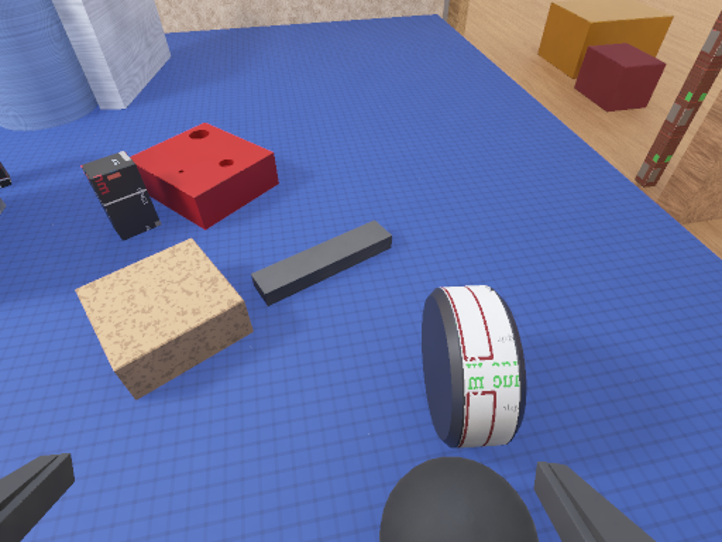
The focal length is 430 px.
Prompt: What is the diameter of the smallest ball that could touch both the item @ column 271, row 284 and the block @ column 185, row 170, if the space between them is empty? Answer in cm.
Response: 9cm.

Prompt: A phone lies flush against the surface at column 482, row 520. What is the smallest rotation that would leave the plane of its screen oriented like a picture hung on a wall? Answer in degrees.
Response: 81°.

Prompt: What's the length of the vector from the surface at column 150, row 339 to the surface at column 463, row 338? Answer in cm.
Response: 18cm.

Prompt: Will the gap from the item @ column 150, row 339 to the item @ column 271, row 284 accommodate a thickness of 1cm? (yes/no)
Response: Yes.

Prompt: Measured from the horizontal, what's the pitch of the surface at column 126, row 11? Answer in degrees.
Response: 90°.

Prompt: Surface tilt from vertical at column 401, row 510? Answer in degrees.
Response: 38°.

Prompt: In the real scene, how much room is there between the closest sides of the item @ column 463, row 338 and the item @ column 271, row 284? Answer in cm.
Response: 10cm.

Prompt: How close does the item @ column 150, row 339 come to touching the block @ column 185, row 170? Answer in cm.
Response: 5cm.

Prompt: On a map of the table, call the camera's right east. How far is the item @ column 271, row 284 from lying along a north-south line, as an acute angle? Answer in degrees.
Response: 56°.

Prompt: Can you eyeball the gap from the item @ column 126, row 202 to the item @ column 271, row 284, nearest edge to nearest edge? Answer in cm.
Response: 12cm.

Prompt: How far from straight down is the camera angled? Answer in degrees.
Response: 45°.

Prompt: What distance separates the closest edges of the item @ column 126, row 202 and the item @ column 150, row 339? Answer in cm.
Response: 8cm.

